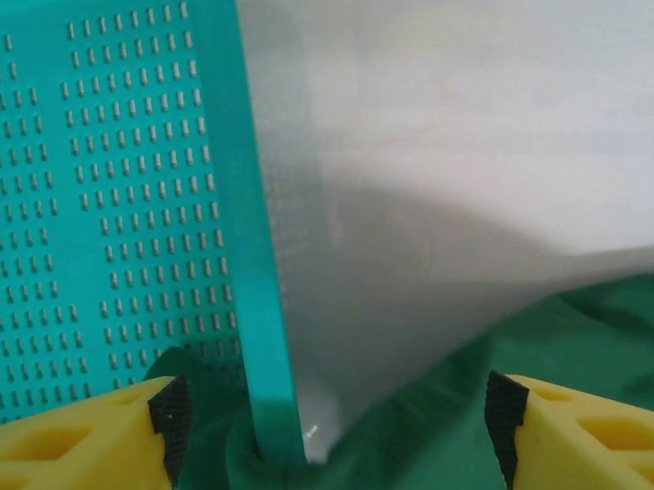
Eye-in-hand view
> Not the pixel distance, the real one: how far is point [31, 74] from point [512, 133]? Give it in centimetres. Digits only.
26.1
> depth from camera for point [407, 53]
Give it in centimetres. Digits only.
21.0
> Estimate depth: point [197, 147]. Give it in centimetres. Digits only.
22.2
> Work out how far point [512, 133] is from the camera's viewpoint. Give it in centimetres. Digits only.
20.9
